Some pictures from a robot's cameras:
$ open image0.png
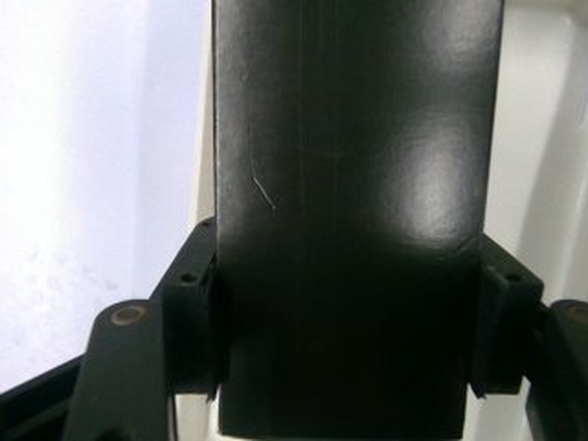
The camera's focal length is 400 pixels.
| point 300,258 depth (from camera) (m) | 0.078 |
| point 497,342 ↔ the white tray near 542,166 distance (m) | 0.169 |
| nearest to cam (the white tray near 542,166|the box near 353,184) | box |
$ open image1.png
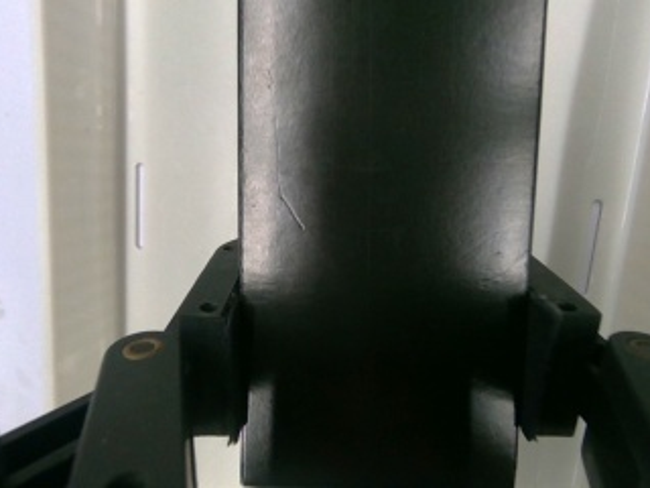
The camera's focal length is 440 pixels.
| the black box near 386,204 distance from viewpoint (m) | 0.075 |
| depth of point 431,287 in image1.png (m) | 0.077 |
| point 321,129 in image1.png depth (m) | 0.074 |
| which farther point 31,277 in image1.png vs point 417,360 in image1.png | point 31,277 in image1.png |
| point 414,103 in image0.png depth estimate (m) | 0.072 |
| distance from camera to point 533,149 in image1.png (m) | 0.074 |
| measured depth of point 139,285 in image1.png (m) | 0.186 |
